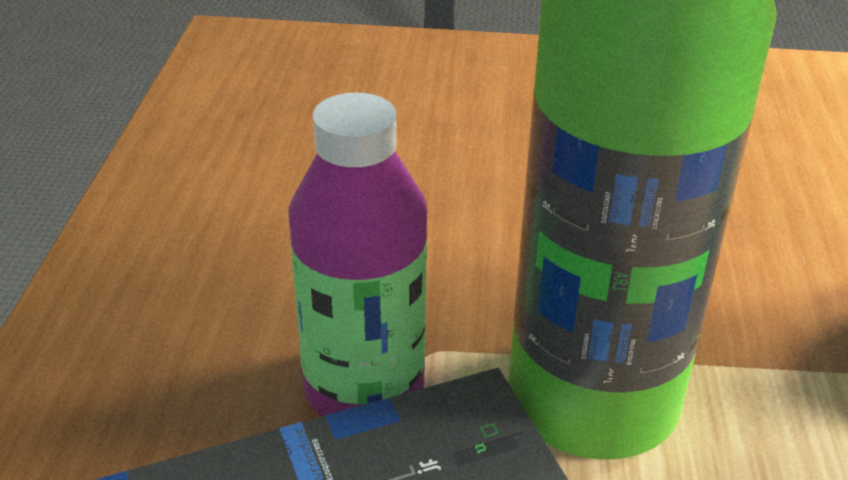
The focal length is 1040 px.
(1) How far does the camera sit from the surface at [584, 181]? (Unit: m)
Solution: 0.349 meters
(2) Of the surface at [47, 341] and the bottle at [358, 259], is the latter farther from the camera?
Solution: No
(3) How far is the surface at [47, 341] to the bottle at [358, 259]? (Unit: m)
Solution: 0.183 meters
